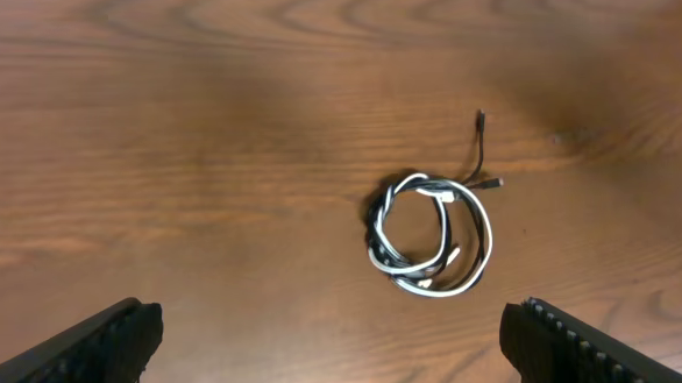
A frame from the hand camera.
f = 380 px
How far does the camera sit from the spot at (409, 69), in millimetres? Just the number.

493

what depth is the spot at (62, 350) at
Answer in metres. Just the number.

0.067

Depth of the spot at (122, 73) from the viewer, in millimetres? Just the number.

393

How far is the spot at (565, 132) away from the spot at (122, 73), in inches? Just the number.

22.3

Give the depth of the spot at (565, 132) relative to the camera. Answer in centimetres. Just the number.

53.4

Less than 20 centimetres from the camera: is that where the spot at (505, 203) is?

nope

